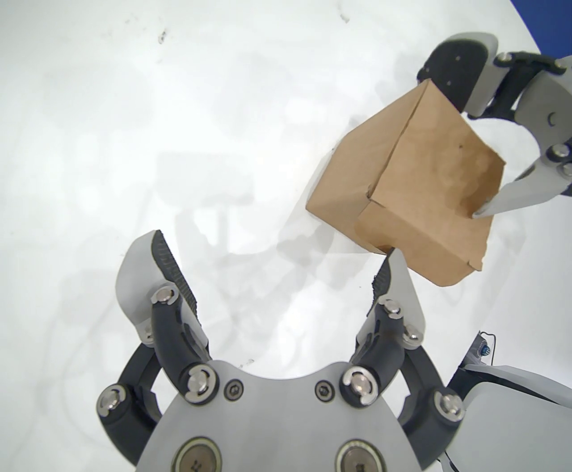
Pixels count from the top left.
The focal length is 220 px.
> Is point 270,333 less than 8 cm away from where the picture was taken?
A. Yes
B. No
B. No
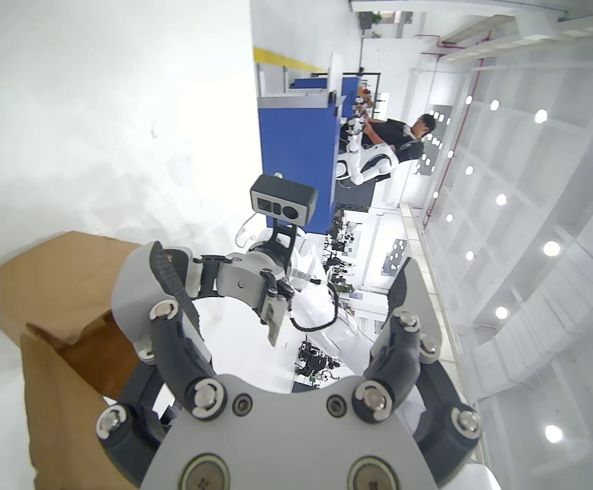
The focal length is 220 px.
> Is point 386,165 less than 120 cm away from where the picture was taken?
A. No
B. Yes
A. No
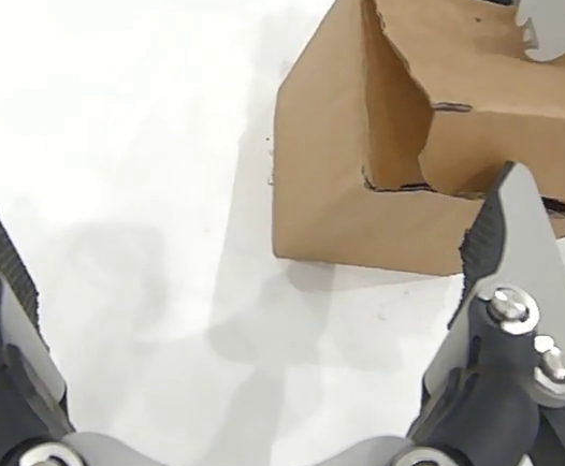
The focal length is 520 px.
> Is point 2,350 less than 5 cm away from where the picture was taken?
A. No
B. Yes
A. No
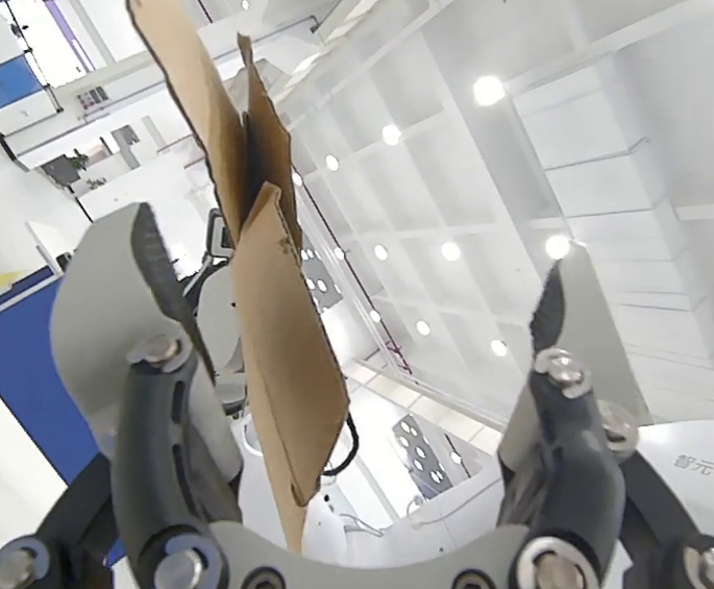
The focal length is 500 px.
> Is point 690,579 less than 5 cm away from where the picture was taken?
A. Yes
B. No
B. No
